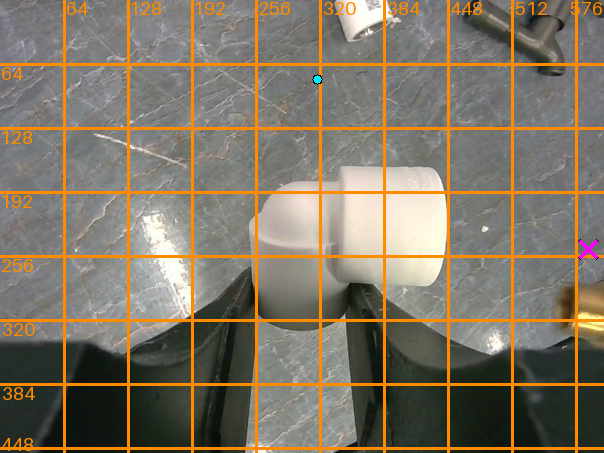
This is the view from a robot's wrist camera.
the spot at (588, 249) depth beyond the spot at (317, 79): 83 millimeters
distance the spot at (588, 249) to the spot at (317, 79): 328 millimeters
